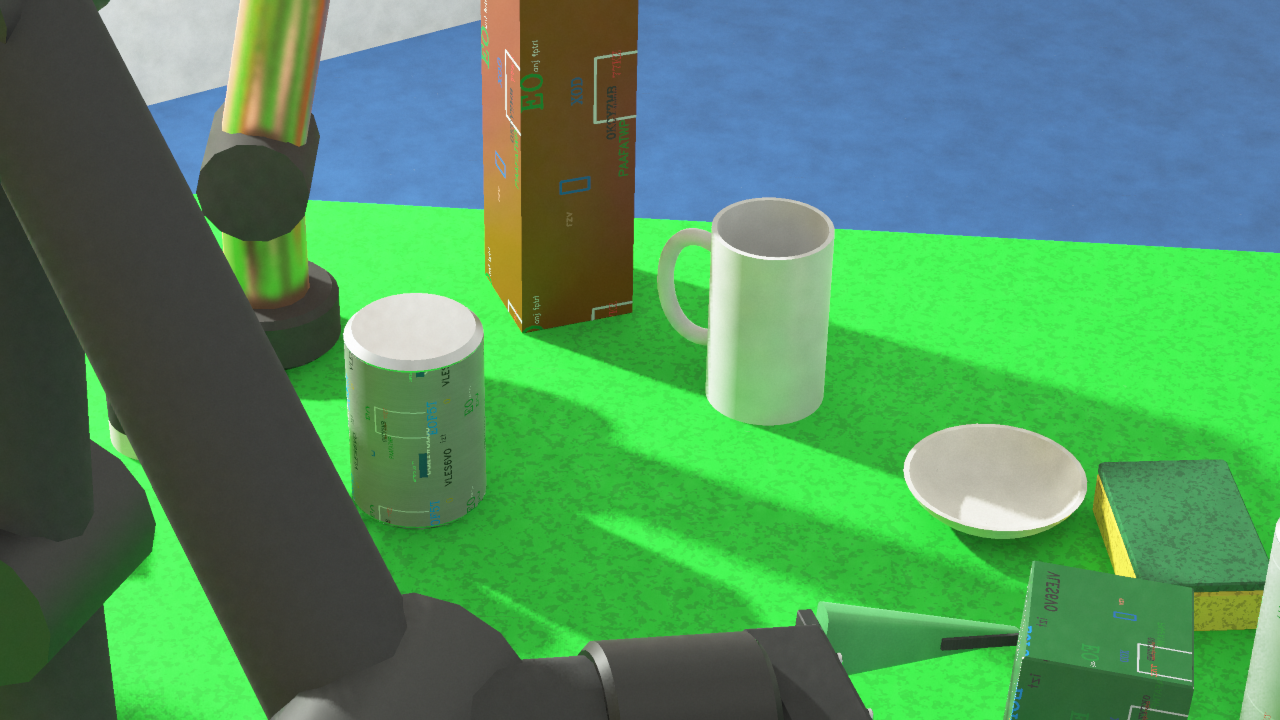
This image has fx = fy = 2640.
Not the pixel distance, the real one: how far is the mug at (760, 307) from the bowl at (995, 480)?
0.5 feet

what depth is the can at (416, 410) at
4.5 feet

From this vantage point, how far off is the mug at (760, 307)?
4.8 feet

Estimate the camera's range to the bowl at (995, 480).
4.8 feet

Estimate depth: the sponge at (1184, 535).
4.5 feet

farther from camera: the surface at (640, 205) or the surface at (630, 151)?
the surface at (640, 205)

